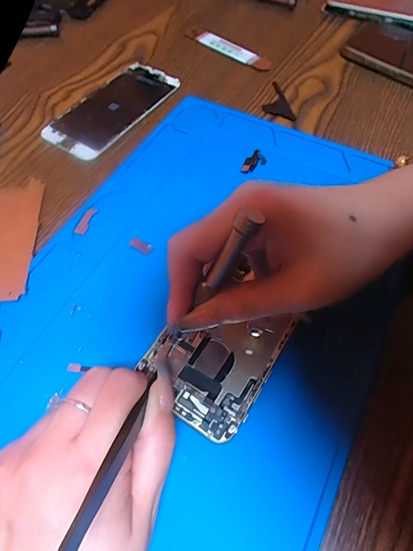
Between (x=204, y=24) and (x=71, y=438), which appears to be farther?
(x=204, y=24)

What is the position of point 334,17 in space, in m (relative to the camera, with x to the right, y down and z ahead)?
(0.154, -0.311, 0.418)

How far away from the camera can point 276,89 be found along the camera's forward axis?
0.343 metres

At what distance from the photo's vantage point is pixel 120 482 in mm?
132

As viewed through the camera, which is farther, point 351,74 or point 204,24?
point 204,24

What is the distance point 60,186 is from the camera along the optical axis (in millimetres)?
280

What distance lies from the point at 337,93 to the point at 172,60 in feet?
0.572

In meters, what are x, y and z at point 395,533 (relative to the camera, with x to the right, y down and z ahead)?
(0.091, 0.124, 0.167)

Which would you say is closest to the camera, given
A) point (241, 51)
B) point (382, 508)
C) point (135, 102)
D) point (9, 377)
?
point (382, 508)

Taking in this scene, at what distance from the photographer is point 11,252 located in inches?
9.69

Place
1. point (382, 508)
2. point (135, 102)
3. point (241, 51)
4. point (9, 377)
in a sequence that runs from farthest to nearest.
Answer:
point (241, 51) > point (135, 102) > point (9, 377) > point (382, 508)

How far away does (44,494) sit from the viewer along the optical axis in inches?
4.93

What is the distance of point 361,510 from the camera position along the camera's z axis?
172mm

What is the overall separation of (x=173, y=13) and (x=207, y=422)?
1.525 feet

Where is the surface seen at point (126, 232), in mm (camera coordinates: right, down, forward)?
(-59, -32, 256)

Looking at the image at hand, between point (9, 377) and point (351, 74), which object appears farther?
point (351, 74)

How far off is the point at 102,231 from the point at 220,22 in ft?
1.090

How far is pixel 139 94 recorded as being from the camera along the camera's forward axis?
0.336 m

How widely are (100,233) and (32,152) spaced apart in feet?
0.376

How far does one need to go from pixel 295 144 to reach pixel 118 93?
0.178m

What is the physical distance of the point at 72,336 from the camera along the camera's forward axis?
0.707 ft

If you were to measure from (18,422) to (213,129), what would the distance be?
266 millimetres

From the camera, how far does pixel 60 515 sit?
123 millimetres
